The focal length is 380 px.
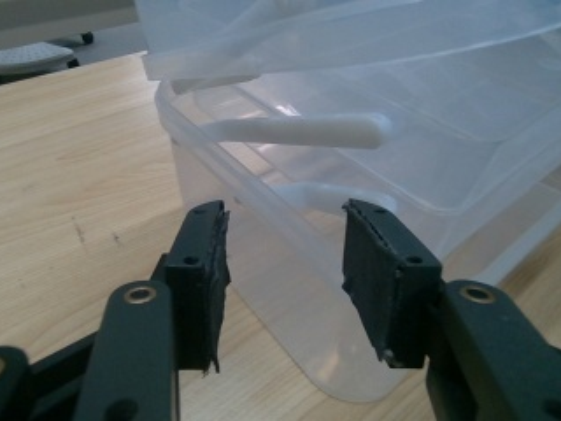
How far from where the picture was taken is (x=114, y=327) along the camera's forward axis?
0.194ft

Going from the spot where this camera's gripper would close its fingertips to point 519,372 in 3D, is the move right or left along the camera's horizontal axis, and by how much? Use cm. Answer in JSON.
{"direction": "right", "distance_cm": 3.2}

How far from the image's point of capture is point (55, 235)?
0.251 meters

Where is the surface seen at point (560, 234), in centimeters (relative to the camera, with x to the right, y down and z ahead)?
(20.0, 1.7, 29.0)

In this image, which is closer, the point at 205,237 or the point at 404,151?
the point at 205,237

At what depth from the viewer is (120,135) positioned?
344mm

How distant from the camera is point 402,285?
7.6 centimetres

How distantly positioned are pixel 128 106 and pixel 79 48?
6.136ft

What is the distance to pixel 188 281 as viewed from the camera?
7.3 centimetres

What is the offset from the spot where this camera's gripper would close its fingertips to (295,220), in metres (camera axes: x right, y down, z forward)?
(0.005, -0.003, 0.031)

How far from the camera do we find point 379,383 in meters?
0.185

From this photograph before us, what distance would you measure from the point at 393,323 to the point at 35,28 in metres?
1.466

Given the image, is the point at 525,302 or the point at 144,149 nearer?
the point at 525,302

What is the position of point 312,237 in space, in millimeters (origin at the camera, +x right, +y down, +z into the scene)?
(11, 9, 131)

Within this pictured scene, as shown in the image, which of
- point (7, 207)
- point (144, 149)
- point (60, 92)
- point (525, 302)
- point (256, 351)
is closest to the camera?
point (256, 351)

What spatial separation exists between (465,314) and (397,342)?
19 mm

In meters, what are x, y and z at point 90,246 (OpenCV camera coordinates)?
(-0.130, 0.024, 0.247)

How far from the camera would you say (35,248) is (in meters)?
0.242

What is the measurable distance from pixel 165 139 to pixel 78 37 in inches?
77.15

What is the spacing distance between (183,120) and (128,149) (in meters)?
0.159

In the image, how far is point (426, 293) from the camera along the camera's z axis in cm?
7.7

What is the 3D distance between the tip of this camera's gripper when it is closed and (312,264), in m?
0.021

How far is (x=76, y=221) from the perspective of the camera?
0.262 meters

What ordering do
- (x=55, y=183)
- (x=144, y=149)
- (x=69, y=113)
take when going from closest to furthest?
1. (x=55, y=183)
2. (x=144, y=149)
3. (x=69, y=113)

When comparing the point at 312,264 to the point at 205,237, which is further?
the point at 312,264

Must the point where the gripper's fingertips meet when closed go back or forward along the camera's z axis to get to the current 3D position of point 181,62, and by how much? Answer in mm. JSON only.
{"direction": "forward", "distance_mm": 71}

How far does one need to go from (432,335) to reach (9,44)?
1473mm
